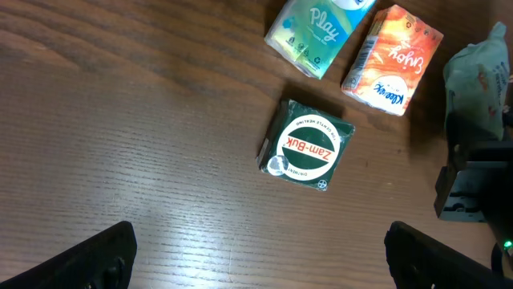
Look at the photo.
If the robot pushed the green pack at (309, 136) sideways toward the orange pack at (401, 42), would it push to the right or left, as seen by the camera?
right
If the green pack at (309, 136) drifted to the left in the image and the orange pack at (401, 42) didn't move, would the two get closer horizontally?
no
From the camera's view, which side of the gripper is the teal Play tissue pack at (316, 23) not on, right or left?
left
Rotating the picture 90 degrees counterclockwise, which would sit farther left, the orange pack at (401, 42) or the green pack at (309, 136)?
the orange pack
